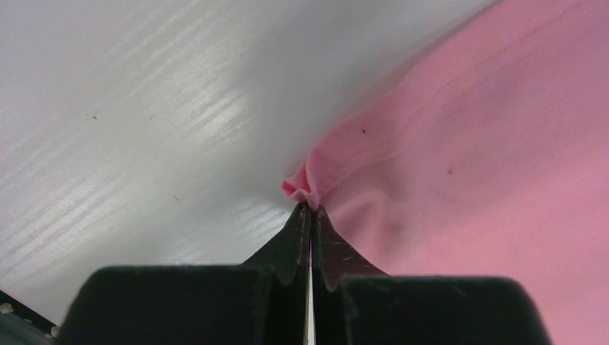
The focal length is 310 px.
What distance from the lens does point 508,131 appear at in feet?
0.450

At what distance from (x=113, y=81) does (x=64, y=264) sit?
100mm

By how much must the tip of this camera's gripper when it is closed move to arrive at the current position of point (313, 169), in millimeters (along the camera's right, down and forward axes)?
(2, -21, -10)

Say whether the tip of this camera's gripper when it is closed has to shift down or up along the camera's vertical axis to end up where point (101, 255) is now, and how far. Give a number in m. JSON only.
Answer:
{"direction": "down", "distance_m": 0.022}

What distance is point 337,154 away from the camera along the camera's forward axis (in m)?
0.138

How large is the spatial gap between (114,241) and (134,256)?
0.012 meters

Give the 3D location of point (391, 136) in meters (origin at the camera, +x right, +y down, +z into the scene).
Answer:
(0.036, -0.016, 0.136)

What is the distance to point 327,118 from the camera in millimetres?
130

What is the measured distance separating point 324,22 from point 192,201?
0.313 ft

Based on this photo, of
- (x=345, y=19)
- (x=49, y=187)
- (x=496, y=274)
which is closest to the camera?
(x=345, y=19)

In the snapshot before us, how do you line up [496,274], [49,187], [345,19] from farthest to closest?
1. [496,274]
2. [49,187]
3. [345,19]

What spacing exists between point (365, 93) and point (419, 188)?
0.054 m

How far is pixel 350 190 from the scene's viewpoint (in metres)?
0.146

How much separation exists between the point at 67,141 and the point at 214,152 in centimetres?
6.0

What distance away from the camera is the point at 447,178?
0.146m

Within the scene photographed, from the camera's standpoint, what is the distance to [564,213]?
16.0cm

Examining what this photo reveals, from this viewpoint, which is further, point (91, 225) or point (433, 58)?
point (91, 225)

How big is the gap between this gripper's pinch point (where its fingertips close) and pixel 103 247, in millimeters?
103

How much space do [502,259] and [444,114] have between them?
0.318ft

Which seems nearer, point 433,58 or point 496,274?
point 433,58

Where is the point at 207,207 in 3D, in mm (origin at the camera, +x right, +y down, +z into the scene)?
(-48, 16, 145)

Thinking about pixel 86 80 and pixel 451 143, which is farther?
pixel 451 143

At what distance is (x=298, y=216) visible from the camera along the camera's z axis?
0.408 feet

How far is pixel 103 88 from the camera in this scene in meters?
0.118

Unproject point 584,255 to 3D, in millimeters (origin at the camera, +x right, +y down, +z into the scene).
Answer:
(157, 47, 175)

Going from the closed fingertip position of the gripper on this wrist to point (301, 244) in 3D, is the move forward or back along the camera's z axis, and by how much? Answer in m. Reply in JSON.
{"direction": "back", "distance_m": 0.054}

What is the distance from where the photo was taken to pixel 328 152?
137 mm
